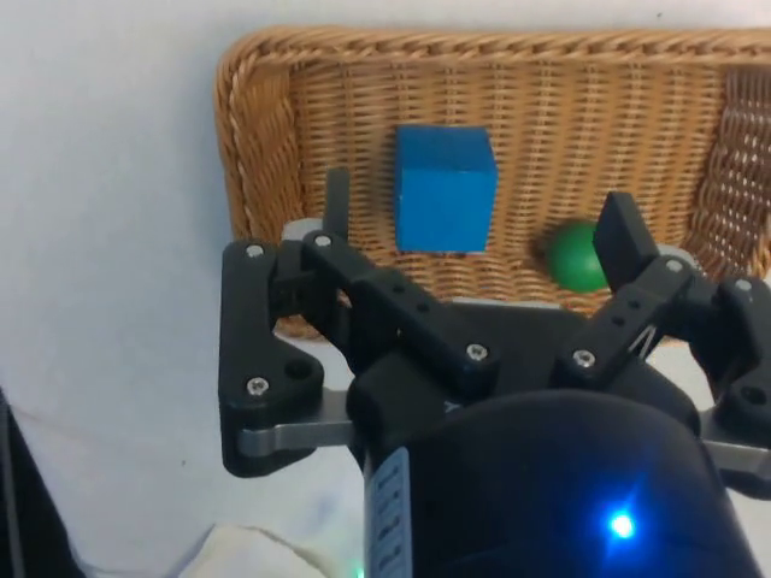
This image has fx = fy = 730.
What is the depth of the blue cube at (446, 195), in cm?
39.4
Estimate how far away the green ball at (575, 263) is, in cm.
43.6
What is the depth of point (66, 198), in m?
0.450
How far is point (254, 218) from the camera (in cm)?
38.7
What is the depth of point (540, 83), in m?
0.397
